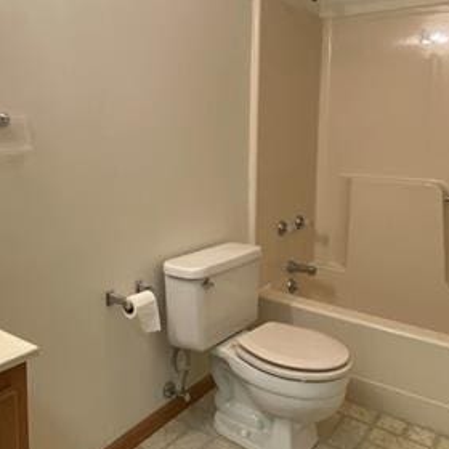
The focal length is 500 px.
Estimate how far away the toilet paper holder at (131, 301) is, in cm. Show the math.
Edges: (107, 307), (154, 293)
Actual size ≈ 17.9 cm
Size in the image = √((154 − 107)² + (307 − 293)²) = 49 px
Distance from the camera = focal length × actual size / size in the image = 500 × 17.9 / 49 = 182.7 cm
